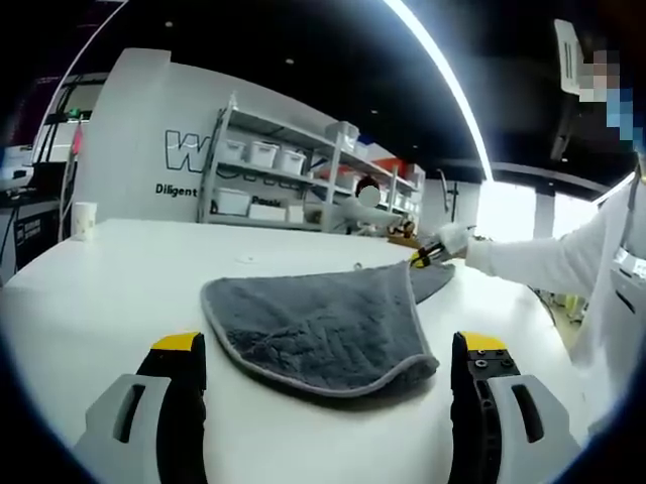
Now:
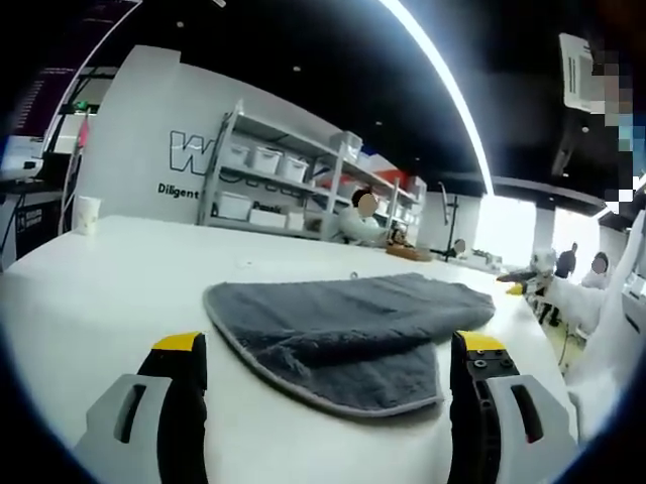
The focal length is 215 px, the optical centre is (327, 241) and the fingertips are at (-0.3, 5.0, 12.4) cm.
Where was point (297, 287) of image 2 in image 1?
[297, 280]
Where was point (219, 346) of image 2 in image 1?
[215, 345]
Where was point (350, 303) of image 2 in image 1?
[353, 294]
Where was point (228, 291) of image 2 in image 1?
[227, 287]
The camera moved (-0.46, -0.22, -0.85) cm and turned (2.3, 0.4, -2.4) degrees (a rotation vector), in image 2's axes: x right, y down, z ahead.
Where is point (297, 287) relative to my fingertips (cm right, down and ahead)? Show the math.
In image 1: (297, 280)
Lens distortion: small
With the camera's turn undone = (297, 280) rotated by (-2.3, -0.4, 2.4) degrees = (293, 288)
Shift in x = 293 - 297 = -4 px, too small to triangulate
Depth by eye ~ 34.1 cm
Right of the camera ~ -4.9 cm
Down from the camera ~ 7.5 cm
From the fingertips = (right, down, depth) - fingertips = (-4.9, 7.5, 34.1) - (-0.3, 5.0, 12.4) = (-4.6, 2.5, 21.7) cm
Between the fingers? no
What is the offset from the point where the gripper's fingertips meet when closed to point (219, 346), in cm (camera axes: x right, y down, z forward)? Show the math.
In image 1: (215, 345)
Lens distortion: too large to triangulate
Depth by eye ~ 14.7 cm
Right of the camera ~ -9.0 cm
Down from the camera ~ 8.7 cm
From the fingertips = (right, down, depth) - fingertips = (-9.0, 8.7, 14.7) - (-0.3, 5.0, 12.4) = (-8.7, 3.7, 2.3) cm
Between the fingers? no
